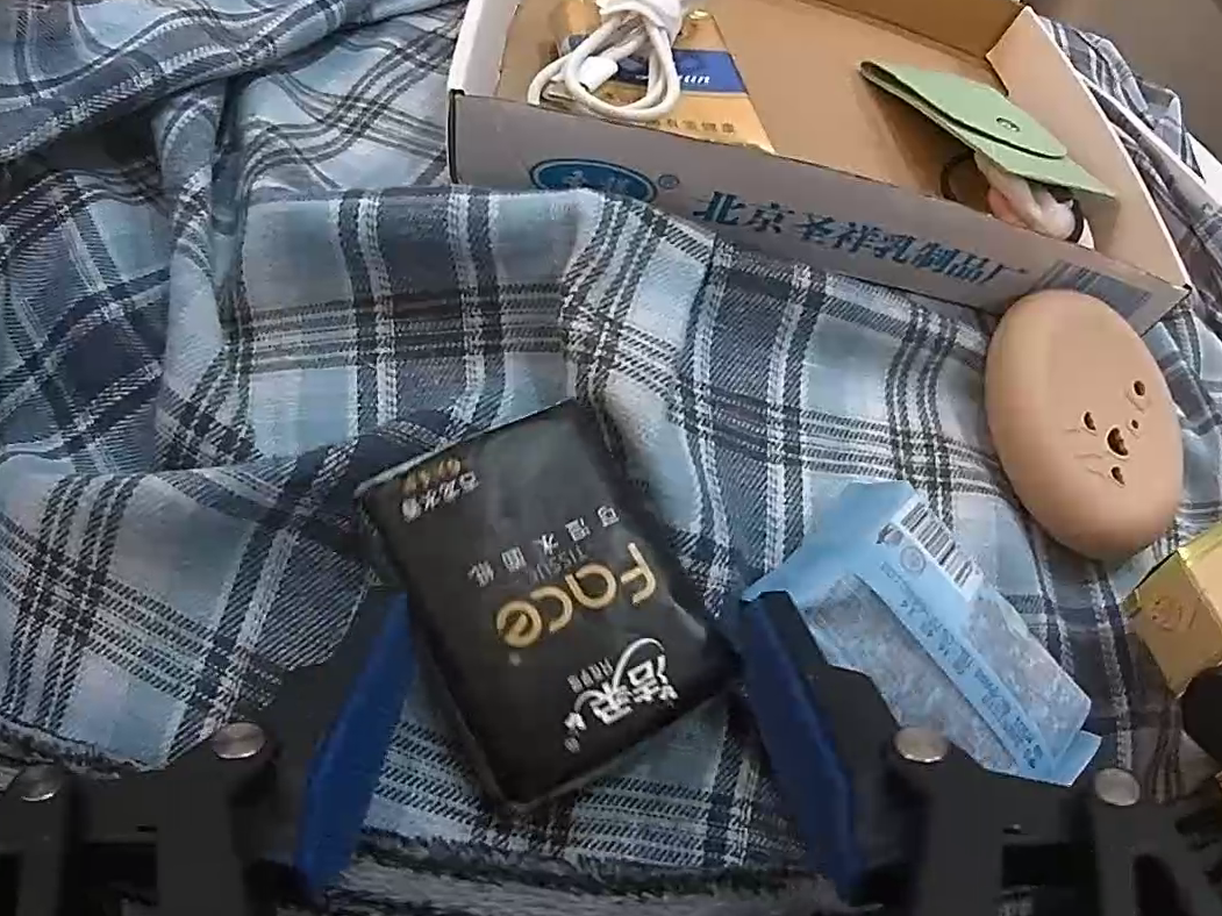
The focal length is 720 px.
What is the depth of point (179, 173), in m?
0.15
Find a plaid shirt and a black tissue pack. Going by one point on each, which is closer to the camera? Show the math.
Plaid shirt: pixel (54, 280), depth ≈ 14.6 cm
Black tissue pack: pixel (564, 637), depth ≈ 11.3 cm
Compare the depths: 11.3 < 14.6
Closer: black tissue pack
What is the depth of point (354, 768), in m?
0.08
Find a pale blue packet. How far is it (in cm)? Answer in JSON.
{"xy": [894, 600], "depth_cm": 12.2}
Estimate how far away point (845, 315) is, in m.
0.17
